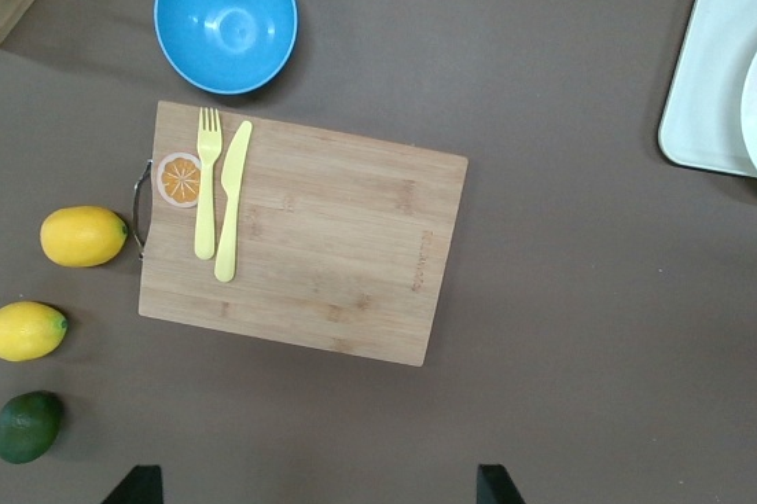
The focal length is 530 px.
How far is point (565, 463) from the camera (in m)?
0.640
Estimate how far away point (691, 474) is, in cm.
63.9
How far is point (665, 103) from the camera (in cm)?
55.1
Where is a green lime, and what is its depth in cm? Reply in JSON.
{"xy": [28, 426], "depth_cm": 59.4}
